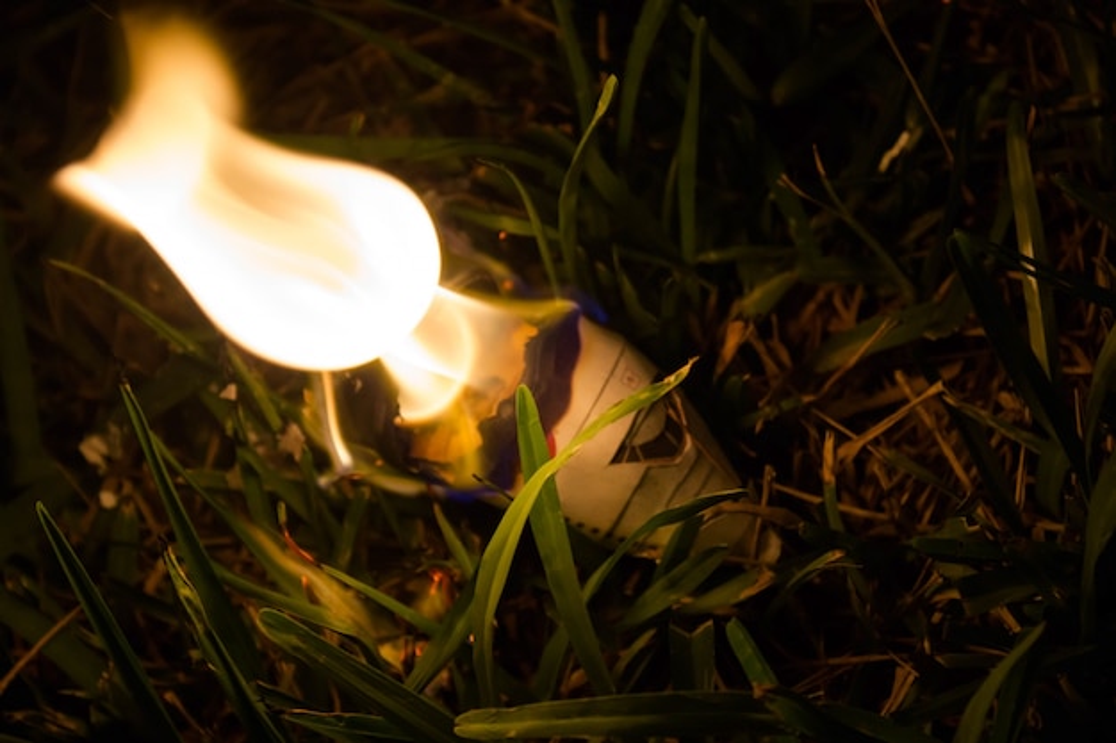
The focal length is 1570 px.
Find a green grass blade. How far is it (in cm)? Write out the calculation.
Location: (519, 519)
Edge pixels: (480, 690), (687, 366)
Apparent size = sqrt((687 - 480)^2 + (690 - 366)^2) = 384 px
Real size: about 10.5 cm
Distance from the camera = focal length * real size / apparent size = 1570 * 10.5 / 384 = 42.9 cm
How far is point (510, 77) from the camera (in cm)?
59.3
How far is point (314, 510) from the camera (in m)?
0.514
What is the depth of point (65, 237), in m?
0.590
